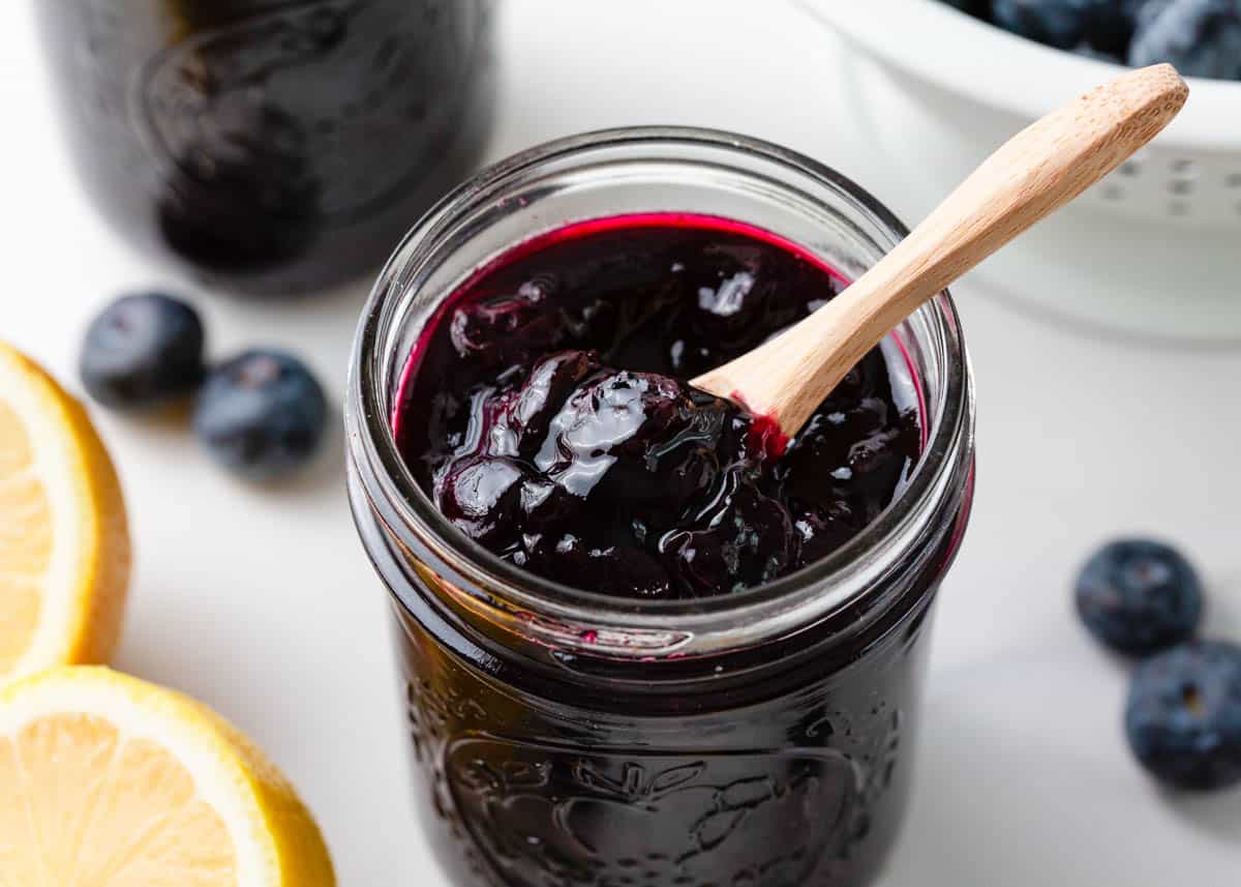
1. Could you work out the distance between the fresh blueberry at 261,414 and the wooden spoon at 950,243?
13.4 cm
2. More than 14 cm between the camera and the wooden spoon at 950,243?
yes
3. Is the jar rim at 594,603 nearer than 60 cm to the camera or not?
yes
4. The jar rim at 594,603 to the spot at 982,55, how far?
12.0 cm
